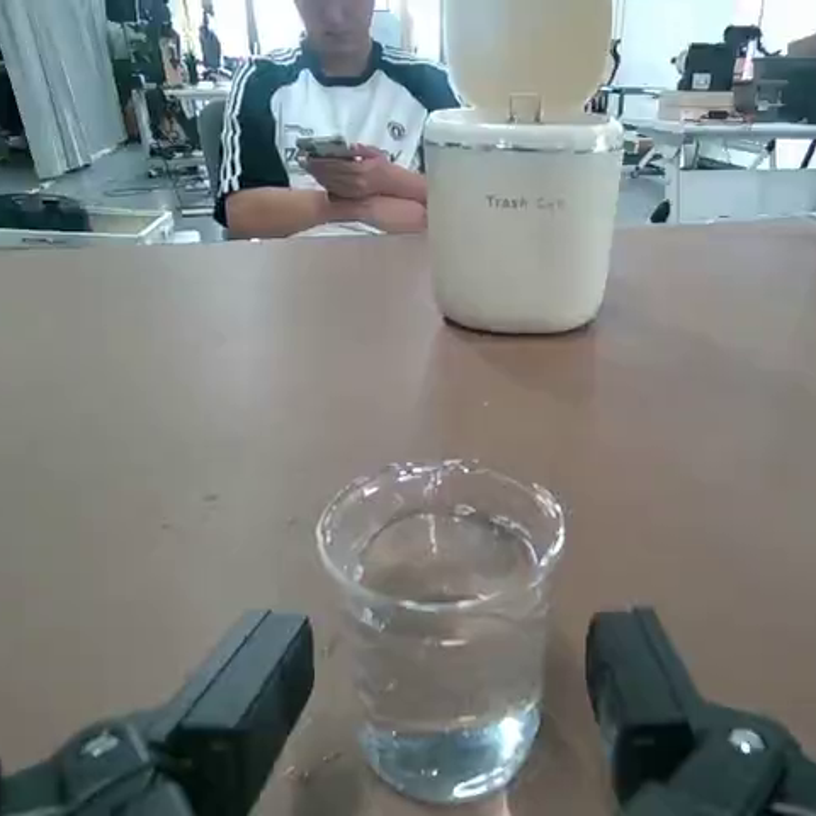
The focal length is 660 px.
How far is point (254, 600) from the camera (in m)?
0.231
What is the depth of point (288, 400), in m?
0.368
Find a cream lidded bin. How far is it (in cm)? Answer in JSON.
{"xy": [522, 216], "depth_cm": 40.9}
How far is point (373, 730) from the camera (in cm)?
16.9
